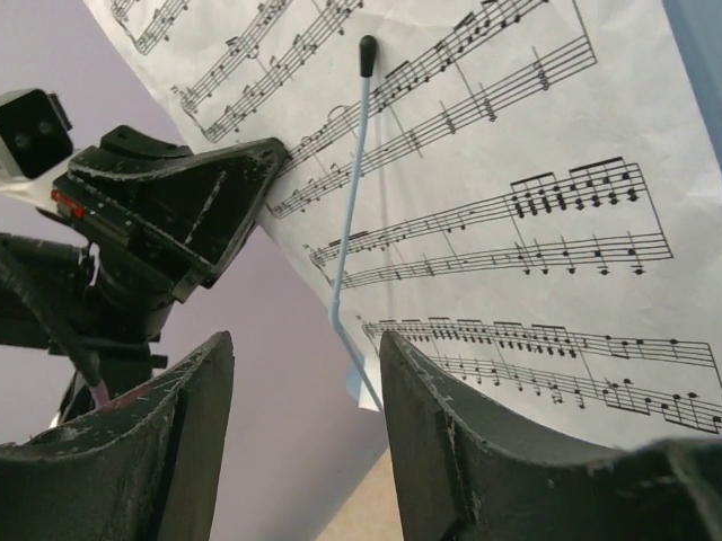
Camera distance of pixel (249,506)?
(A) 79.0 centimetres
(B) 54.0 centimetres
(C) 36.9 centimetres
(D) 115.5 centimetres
(A)
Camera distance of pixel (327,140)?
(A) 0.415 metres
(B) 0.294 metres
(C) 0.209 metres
(C)
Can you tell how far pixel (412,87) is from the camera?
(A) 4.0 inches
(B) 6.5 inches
(B)
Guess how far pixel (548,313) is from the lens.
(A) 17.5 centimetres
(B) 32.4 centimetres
(A)
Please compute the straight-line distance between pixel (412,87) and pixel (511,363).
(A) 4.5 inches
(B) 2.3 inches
(A)
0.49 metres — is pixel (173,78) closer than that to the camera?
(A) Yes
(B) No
(A)
